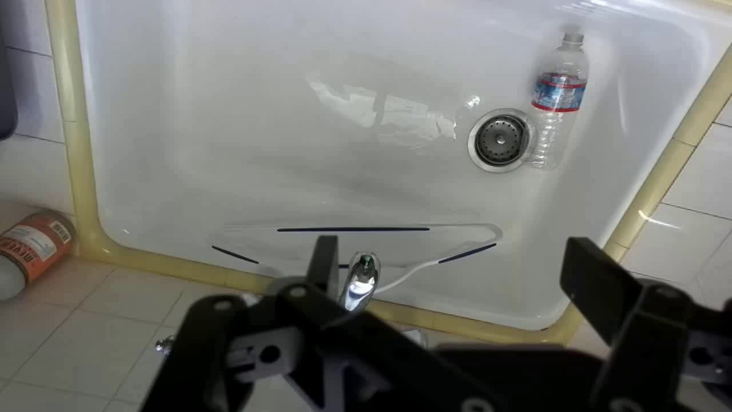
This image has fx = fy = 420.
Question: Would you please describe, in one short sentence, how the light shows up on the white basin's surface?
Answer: There are bright, glossy reflections on the basin's surface.

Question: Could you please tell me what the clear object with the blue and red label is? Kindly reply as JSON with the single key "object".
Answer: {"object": "plastic bottle"}

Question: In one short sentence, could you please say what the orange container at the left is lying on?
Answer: The orange container is lying on a tiled countertop.

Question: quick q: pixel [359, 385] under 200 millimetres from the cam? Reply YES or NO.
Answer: YES.

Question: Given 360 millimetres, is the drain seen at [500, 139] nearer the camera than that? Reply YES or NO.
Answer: NO.

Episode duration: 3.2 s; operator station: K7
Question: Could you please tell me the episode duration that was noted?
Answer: 3.2 s

